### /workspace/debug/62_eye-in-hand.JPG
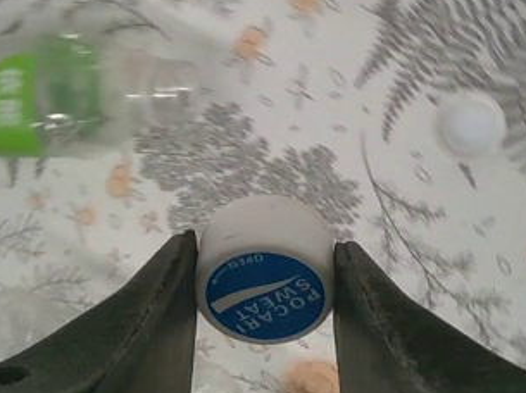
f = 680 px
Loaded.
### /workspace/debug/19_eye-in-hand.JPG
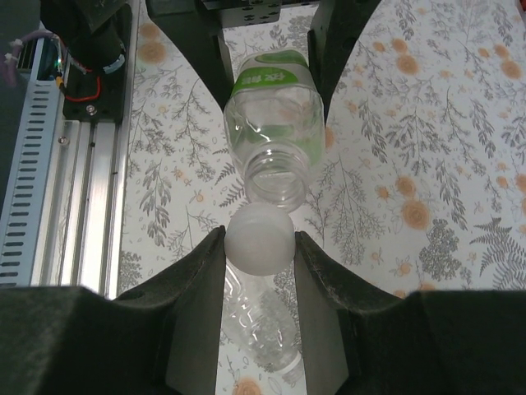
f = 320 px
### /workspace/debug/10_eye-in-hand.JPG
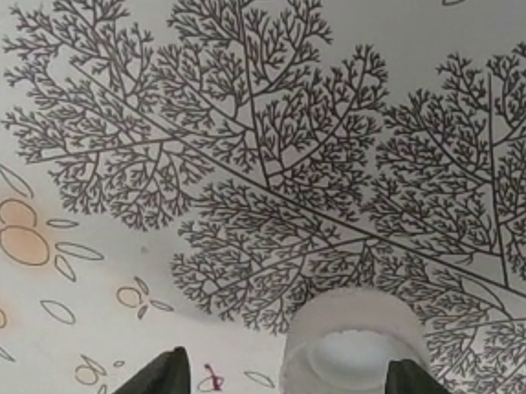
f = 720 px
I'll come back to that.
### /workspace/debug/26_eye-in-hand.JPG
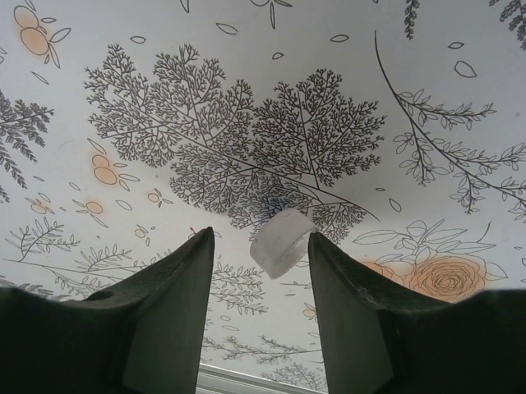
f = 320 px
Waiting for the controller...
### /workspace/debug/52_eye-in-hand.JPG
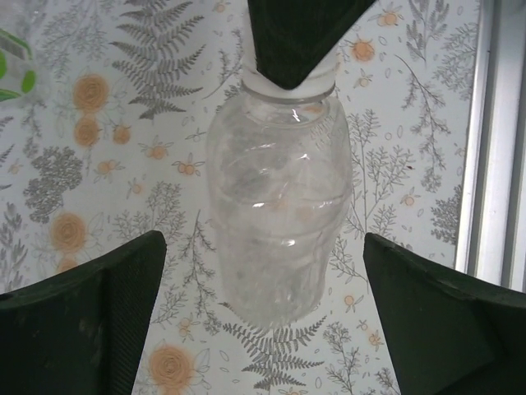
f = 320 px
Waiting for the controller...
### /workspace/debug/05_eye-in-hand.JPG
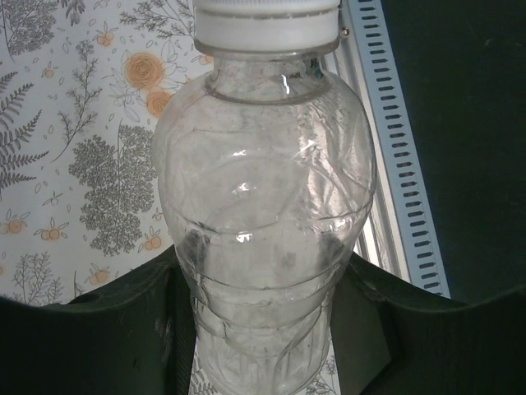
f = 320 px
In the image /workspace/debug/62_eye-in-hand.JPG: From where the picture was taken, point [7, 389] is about 0.069 metres away.
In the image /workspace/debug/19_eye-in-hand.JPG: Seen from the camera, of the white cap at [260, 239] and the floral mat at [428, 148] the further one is the floral mat.
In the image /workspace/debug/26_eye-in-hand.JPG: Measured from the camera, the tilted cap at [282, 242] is 0.138 metres away.
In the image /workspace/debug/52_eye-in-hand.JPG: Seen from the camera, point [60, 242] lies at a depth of 0.334 metres.
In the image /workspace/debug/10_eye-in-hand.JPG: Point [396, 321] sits 0.144 metres from the camera.
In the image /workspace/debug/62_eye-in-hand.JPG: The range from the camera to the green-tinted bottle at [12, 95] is 0.303 metres.
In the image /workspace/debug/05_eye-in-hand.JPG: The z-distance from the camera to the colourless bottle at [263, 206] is 0.071 metres.
